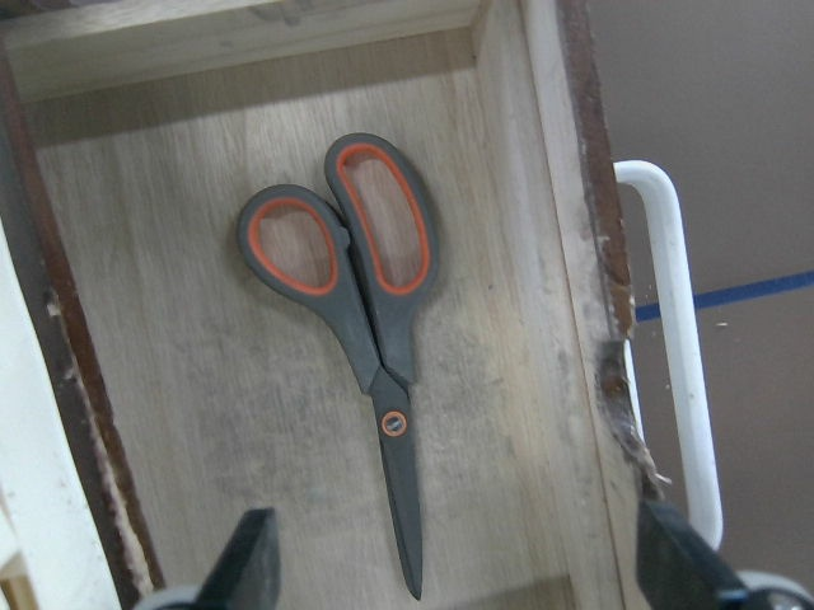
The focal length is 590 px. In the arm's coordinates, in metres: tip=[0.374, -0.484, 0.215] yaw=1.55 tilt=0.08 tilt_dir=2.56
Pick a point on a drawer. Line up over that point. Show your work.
Drawer: at (224, 407)
Going straight down, the gripper lands at: (430, 430)
Error right in the picture ≈ -0.087 m
Error up in the picture ≈ 0.014 m
Picture right, in the arm's axes = (cos(yaw), sin(yaw)) = (cos(1.55), sin(1.55)) = (0.021, 1.000)
Picture up, in the arm's axes = (-sin(yaw), cos(yaw)) = (-1.000, 0.021)
Move = error right * picture right + error up * picture up = -0.087 * (0.021, 1.000) + 0.014 * (-1.000, 0.021) = (-0.016, -0.087) m
Target = tip + move = (0.374, -0.484) + (-0.016, -0.087) = (0.358, -0.571) m
Distance to move = sqrt((-0.016)^2 + (-0.087)^2) = 0.088 m
Lined up to begin with (within 0.02 m)? 0.088 >= 0.02, so no
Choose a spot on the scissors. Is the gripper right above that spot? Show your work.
Scissors: at (369, 310)
Going straight down, the gripper lands at: (430, 430)
Error right in the picture ≈ -0.025 m
Error up in the picture ≈ 0.053 m
Picture right, in the arm's axes = (cos(yaw), sin(yaw)) = (cos(1.55), sin(1.55)) = (0.021, 1.000)
Picture up, in the arm's axes = (-sin(yaw), cos(yaw)) = (-1.000, 0.021)
Move = error right * picture right + error up * picture up = -0.025 * (0.021, 1.000) + 0.053 * (-1.000, 0.021) = (-0.054, -0.024) m
Target = tip + move = (0.374, -0.484) + (-0.054, -0.024) = (0.320, -0.508) m
Distance to move = sqrt((-0.054)^2 + (-0.024)^2) = 0.059 m
Lined up (within 0.02 m)? 0.059 >= 0.02, so no
